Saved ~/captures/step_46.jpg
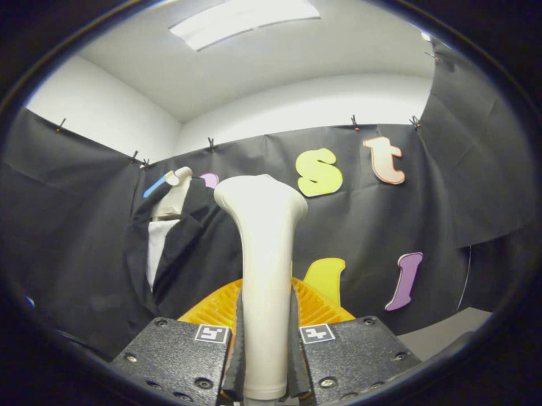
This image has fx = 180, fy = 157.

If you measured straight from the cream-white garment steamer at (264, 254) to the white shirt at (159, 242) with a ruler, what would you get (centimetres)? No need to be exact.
31 cm
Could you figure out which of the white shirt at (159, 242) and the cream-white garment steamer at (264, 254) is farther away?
the white shirt
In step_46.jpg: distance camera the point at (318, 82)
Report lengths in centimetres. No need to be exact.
144 cm
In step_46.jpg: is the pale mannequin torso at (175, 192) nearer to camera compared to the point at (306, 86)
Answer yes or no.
yes
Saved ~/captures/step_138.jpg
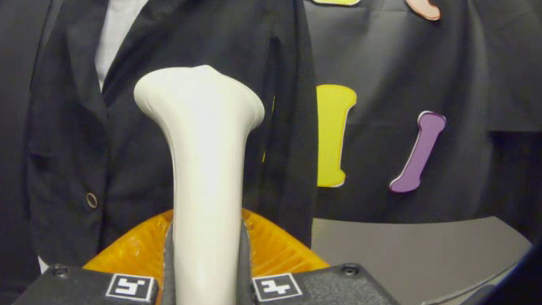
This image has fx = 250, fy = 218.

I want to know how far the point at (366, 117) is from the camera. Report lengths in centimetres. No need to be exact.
69 cm
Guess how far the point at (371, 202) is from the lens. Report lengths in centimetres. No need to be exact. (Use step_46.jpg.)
64 cm
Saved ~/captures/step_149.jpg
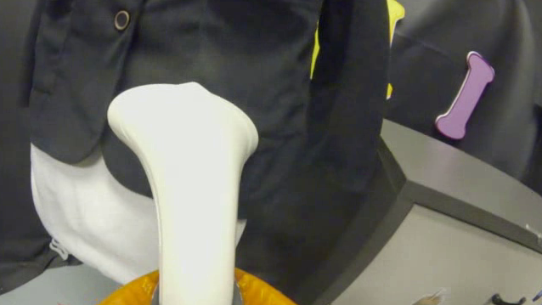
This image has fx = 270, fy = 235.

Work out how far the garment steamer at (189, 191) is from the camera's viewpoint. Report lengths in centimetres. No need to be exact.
13 cm
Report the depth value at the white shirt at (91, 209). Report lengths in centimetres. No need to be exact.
27 cm
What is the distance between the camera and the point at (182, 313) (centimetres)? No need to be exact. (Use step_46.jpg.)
23 cm
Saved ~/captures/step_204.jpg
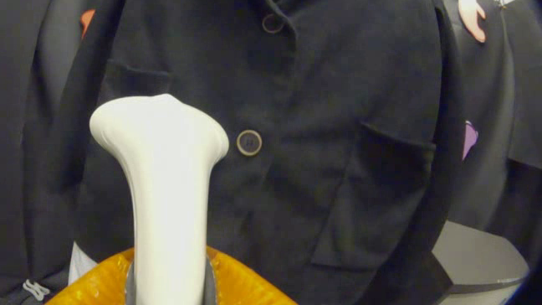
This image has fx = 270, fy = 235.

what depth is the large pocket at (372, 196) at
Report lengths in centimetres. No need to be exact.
24 cm
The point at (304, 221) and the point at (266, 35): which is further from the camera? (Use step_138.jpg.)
the point at (304, 221)
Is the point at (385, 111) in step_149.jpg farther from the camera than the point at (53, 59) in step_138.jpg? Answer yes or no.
yes
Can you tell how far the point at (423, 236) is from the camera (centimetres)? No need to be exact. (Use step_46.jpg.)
53 cm
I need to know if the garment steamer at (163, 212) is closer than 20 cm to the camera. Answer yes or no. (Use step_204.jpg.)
yes
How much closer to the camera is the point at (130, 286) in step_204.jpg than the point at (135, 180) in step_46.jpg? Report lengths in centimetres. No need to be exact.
90 cm
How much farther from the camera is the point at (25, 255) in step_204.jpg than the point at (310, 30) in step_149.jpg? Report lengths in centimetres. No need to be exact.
31 cm
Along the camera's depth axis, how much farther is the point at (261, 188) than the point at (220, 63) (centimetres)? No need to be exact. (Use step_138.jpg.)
5 cm
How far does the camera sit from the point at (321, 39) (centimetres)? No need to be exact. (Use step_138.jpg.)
65 cm
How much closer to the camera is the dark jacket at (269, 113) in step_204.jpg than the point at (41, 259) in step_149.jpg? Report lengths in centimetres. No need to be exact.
46 cm
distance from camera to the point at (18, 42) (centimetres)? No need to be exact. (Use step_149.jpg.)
51 cm
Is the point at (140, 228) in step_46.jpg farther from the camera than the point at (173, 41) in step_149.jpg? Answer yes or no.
yes
